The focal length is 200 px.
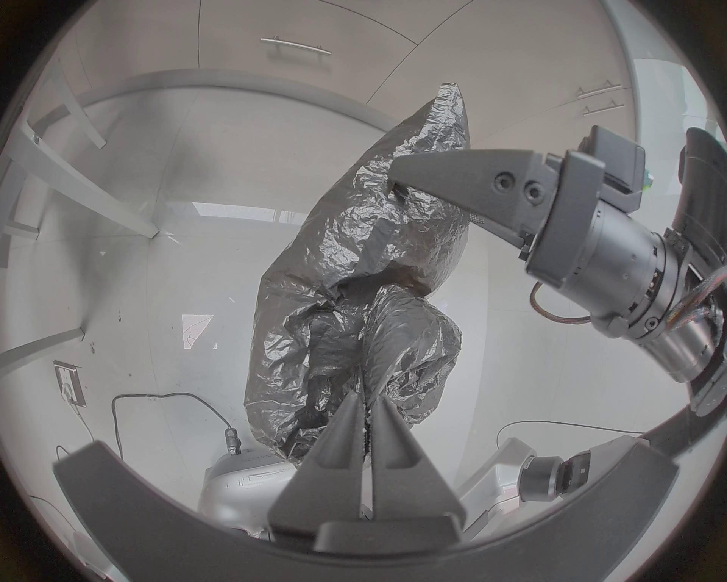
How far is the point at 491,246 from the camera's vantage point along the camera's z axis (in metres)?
0.880

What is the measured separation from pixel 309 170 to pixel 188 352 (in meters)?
0.535

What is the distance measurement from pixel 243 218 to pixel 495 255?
3.440ft

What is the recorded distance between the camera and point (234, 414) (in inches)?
14.80

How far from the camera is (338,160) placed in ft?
1.647

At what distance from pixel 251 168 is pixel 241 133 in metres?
0.116

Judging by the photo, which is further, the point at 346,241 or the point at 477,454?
the point at 477,454

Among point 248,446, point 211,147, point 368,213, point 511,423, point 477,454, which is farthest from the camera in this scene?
point 477,454

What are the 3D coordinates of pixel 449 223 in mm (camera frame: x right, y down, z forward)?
(49, -39, 103)

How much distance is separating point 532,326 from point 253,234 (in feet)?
3.546

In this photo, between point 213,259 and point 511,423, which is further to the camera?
point 511,423

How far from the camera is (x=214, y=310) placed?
1.205 ft

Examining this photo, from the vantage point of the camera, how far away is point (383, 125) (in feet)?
1.802

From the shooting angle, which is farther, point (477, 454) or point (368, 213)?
point (477, 454)

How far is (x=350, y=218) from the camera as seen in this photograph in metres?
0.089

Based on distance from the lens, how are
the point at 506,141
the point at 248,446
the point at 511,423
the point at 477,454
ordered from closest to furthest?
the point at 248,446, the point at 506,141, the point at 511,423, the point at 477,454

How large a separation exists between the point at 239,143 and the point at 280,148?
0.106 m

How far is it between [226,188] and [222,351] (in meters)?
0.378

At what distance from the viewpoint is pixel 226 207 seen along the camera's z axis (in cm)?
37.3

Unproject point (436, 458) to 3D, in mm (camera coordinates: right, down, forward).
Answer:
(373, 855, 774)

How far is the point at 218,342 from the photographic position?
36.9 cm

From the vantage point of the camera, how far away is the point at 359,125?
0.530 m

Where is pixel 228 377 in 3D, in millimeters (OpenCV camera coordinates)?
(-311, 200, 377)
